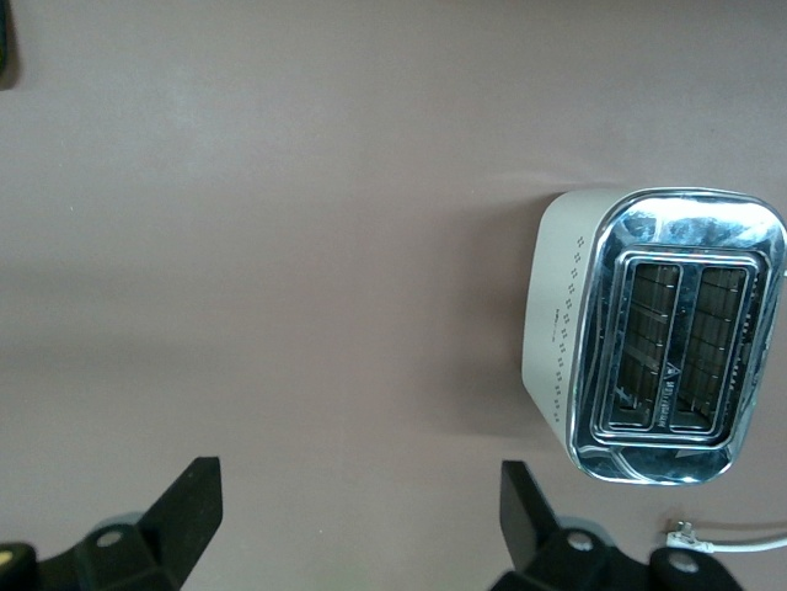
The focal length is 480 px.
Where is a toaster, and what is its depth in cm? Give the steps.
Location: (657, 282)
Edges: (623, 481), (671, 189)
Span in the image = sqrt((671 - 623)**2 + (481 - 189)**2) = 296 px
Physical span ~ 24.6 cm
Depth = focal length * physical span / span in the image = 480 * 24.6 / 296 = 39.9 cm
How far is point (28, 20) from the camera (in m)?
0.491
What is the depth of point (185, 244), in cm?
53.9
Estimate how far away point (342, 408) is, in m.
0.582
